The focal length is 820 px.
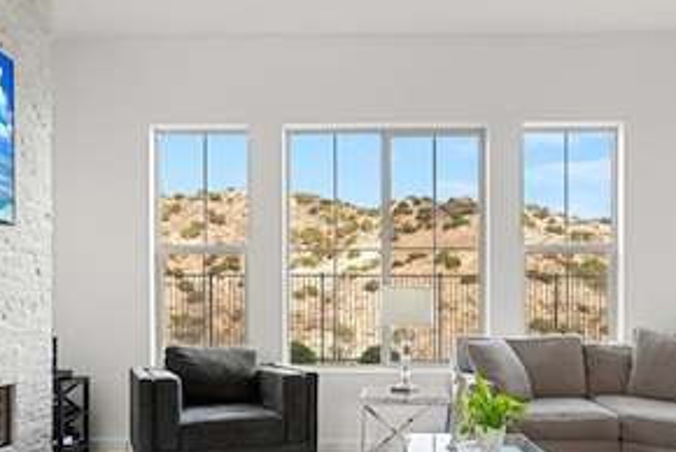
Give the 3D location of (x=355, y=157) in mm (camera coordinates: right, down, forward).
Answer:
(131, -485, 6116)

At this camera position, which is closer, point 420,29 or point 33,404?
point 33,404

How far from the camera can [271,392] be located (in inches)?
194

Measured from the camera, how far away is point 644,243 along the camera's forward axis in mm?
5825

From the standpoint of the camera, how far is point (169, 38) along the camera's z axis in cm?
608

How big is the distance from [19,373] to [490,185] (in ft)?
11.1

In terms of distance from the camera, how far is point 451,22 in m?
5.71

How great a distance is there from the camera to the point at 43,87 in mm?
4959

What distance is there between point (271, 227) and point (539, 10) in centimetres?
231

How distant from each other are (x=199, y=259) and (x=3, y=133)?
2059mm

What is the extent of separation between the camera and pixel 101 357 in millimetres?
5878

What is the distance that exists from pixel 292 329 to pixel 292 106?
5.27 ft

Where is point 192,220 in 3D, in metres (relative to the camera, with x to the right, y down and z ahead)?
(-1.07, -0.03, 6.11)

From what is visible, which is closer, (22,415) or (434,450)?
(434,450)

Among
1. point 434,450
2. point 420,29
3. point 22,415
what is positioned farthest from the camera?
point 420,29

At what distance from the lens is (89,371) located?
5.88m

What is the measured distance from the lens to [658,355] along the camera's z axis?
5054 millimetres

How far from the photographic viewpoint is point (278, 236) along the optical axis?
595 cm

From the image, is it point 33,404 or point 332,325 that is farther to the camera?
point 332,325

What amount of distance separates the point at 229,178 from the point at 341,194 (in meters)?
0.83

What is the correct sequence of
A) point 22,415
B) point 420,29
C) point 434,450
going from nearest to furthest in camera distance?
point 434,450, point 22,415, point 420,29

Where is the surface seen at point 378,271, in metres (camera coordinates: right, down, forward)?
(0.30, 0.34, 6.02)

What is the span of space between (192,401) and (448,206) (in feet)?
7.63
